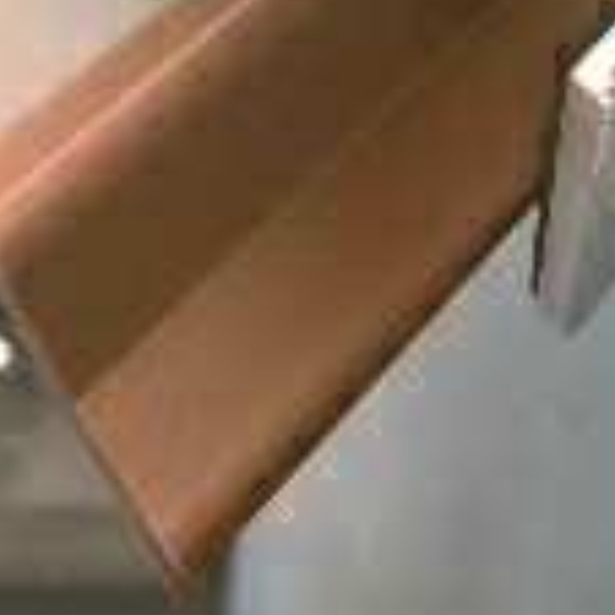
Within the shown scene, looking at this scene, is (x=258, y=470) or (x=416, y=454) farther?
(x=416, y=454)

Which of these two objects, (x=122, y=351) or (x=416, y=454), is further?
(x=416, y=454)

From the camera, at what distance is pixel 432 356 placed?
12.78 inches

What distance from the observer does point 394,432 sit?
314 mm

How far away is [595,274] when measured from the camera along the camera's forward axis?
0.115 metres

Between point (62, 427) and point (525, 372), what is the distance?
17.3 centimetres

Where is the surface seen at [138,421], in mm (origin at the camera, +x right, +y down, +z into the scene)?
(-19, 10, 102)

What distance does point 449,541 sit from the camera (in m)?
0.293

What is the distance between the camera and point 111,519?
0.296 metres

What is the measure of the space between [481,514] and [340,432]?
2.25 inches

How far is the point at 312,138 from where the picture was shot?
112 millimetres

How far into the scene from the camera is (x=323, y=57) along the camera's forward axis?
0.110m

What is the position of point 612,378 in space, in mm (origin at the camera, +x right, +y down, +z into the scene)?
(115, 20, 309)

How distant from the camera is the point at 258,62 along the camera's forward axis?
0.344 ft

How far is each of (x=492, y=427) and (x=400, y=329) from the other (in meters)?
0.211

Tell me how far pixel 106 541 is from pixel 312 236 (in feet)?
0.629

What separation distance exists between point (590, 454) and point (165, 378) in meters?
0.231

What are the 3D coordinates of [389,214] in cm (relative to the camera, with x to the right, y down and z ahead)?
(1.1, -0.9, 11.1)

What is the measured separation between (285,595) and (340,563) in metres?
0.020

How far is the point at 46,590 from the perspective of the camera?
12.14 inches
